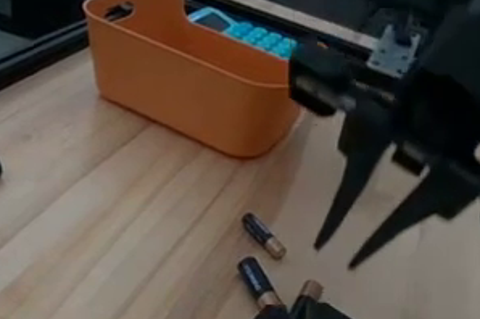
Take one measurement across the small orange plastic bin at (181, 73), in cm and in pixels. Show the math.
Real size: about 19.8 cm
Opposite edges: (85, 16), (297, 115)
Apparent size = sqrt((297 - 85)^2 + (115 - 16)^2) = 234 px
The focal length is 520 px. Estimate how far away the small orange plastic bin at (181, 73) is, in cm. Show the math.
Depth = focal length * real size / apparent size = 520 * 19.8 / 234 = 44.0 cm
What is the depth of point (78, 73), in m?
0.519
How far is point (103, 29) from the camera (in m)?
0.438
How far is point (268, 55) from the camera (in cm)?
52.1
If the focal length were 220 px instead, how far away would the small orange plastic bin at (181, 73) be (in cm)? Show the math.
Depth = focal length * real size / apparent size = 220 * 19.8 / 234 = 18.6 cm
